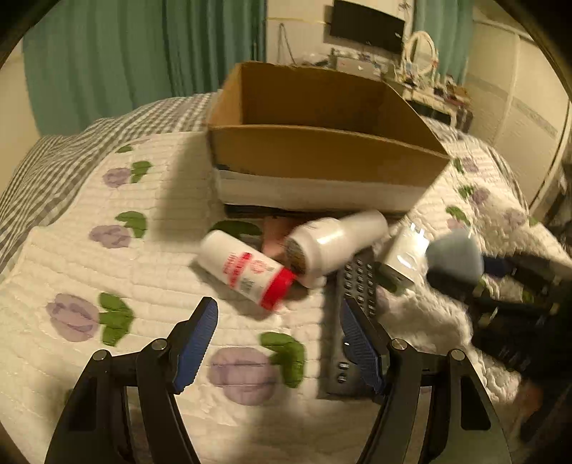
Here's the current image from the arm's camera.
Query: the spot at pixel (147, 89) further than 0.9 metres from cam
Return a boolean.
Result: true
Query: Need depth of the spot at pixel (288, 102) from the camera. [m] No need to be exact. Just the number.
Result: 0.28
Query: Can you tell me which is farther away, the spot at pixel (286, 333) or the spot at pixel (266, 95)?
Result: spot at pixel (266, 95)
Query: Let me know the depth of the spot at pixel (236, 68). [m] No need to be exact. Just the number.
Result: 0.21
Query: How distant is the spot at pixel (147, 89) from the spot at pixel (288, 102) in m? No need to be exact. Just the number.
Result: 1.68
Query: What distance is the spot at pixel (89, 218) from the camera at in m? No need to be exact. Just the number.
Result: 0.18
